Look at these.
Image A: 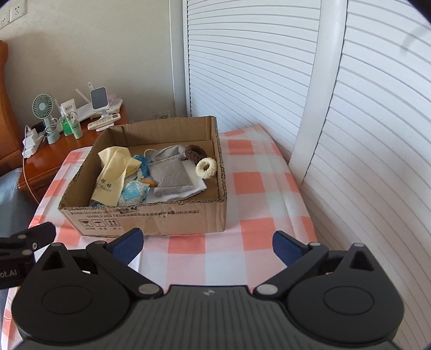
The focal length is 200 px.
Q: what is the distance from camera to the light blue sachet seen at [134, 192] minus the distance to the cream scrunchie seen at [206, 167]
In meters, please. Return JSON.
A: {"value_m": -0.059}
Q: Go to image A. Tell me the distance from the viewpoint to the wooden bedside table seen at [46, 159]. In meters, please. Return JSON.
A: {"value_m": 0.548}
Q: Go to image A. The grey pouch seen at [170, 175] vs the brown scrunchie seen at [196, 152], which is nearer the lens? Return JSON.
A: {"value": "grey pouch"}
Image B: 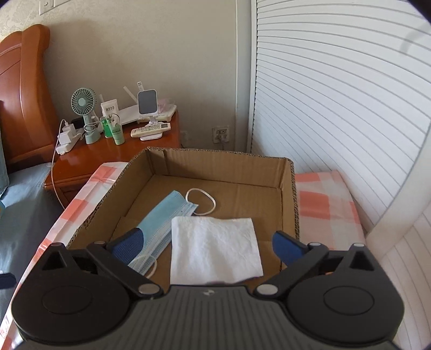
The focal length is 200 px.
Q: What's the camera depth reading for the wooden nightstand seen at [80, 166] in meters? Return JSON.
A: {"value_m": 0.540}
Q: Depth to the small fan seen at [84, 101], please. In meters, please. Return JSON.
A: {"value_m": 0.567}
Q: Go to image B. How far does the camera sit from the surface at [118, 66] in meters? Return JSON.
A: {"value_m": 0.667}
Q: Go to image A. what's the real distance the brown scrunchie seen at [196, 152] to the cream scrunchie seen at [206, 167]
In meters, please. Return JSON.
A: {"value_m": 0.045}
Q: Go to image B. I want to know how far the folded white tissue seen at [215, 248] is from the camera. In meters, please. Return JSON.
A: {"value_m": 0.243}
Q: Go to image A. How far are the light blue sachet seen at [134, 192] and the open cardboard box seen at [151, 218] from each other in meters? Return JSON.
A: {"value_m": 0.072}
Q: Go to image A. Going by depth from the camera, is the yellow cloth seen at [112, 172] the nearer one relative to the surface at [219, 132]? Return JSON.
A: {"value": true}
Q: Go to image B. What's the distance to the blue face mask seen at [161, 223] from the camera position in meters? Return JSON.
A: {"value_m": 0.272}
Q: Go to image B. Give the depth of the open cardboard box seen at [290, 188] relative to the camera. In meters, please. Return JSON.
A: {"value_m": 0.264}
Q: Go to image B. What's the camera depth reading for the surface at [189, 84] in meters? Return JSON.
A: {"value_m": 0.790}
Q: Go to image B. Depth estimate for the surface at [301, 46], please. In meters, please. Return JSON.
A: {"value_m": 0.393}
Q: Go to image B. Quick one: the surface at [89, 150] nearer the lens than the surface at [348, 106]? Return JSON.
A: {"value": false}
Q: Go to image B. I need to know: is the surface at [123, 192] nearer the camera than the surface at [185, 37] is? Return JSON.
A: {"value": true}
